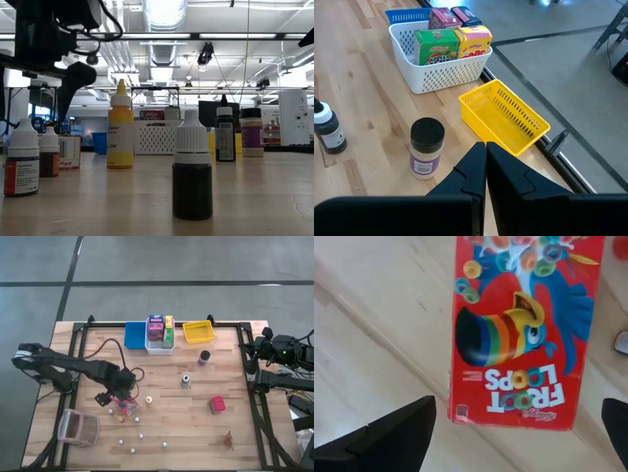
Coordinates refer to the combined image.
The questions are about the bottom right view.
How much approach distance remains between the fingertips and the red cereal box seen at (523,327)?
0.026 m along the approach axis.

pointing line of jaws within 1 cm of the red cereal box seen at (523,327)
No.

